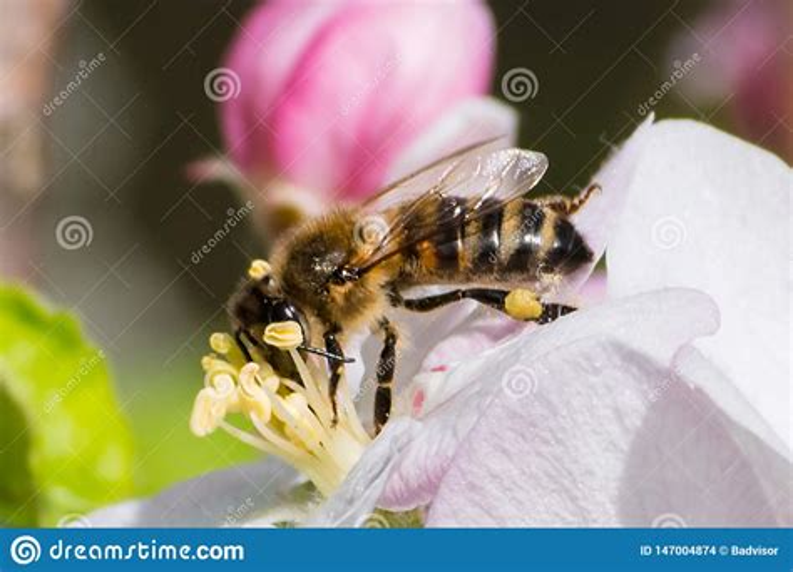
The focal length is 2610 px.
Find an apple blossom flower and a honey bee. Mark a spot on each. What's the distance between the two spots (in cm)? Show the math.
Apple blossom flower: pixel (588, 377), depth ~ 8.6 cm
Honey bee: pixel (417, 251), depth ~ 10.3 cm
Gap in the image plane ~ 0.7 cm
Depth gap = 10.3 - 8.6 = 1.7 cm
Straight-line distance = sqrt(gap in the image plane**2 + depth gap**2) = sqrt(0.7**2 + 1.7**2) = 1.8 cm
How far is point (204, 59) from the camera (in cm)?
12.9
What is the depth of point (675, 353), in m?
0.09
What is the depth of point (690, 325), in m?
0.09
